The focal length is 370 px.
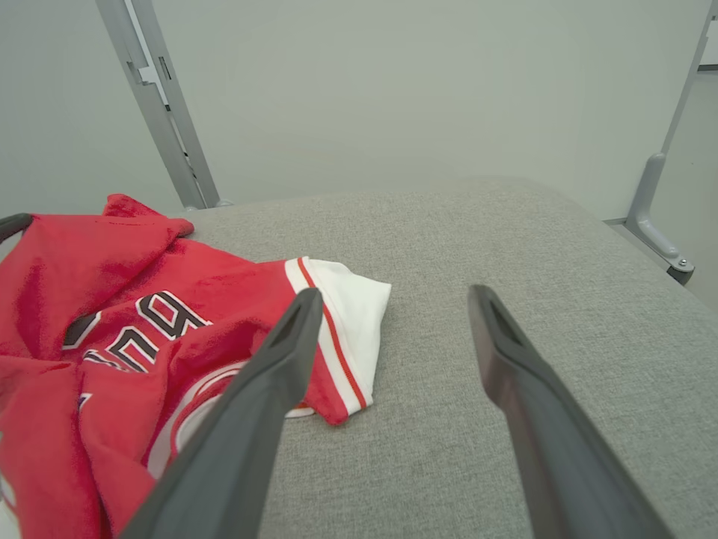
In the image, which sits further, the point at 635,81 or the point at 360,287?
the point at 635,81

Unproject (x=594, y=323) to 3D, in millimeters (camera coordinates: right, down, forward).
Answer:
(165, 38, 247)

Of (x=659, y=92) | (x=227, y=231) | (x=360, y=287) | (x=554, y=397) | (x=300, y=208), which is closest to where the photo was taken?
(x=554, y=397)

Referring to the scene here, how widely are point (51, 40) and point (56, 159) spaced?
0.201 metres

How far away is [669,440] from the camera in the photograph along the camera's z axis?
18.0cm

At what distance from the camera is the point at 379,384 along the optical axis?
22.2 cm

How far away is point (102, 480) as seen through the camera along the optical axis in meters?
0.151

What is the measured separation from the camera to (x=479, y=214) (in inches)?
14.97

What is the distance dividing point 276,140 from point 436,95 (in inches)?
12.33

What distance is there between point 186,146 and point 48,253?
0.484 m

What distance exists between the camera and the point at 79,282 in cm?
27.8

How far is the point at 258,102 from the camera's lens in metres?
0.665

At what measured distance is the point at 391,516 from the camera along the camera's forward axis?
0.559 ft

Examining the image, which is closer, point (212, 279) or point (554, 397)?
point (554, 397)

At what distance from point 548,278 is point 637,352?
0.083 metres

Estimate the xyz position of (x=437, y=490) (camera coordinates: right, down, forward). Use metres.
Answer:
(0.038, 0.108, 0.176)

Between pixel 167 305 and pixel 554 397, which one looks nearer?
pixel 554 397

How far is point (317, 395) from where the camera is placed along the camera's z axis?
0.202 m

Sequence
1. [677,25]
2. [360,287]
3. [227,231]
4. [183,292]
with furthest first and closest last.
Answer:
[677,25] → [227,231] → [183,292] → [360,287]

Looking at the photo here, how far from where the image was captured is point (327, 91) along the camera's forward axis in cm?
66.4

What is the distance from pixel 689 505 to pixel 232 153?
0.761 m

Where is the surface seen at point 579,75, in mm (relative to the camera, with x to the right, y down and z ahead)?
(425, -375, 674)

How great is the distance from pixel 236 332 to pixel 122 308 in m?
0.101
